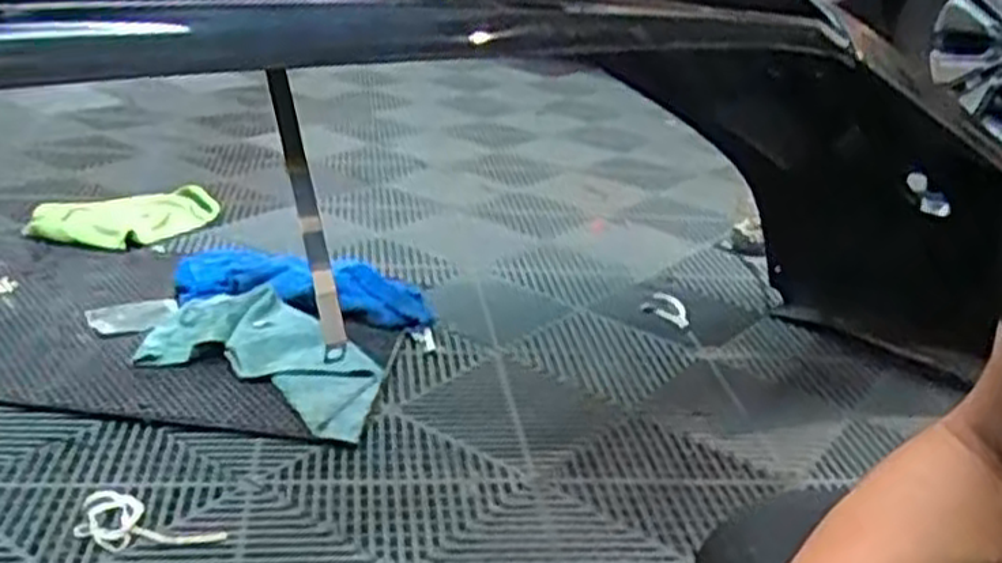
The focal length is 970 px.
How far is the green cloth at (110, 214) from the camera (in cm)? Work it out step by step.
Edges: (22, 232), (221, 208)
True size ≈ 31.7 cm
Size in the image = √((221 - 22)² + (232 - 208)²) = 200 px
Distance from the camera = focal length × true size / size in the image = 970 × 31.7 / 200 = 153.7 cm
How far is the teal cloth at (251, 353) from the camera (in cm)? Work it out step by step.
Edges: (156, 326), (370, 411)
True size ≈ 27.4 cm
Size in the image = √((370 - 156)² + (411 - 326)²) = 230 px
Distance from the camera = focal length × true size / size in the image = 970 × 27.4 / 230 = 115.6 cm
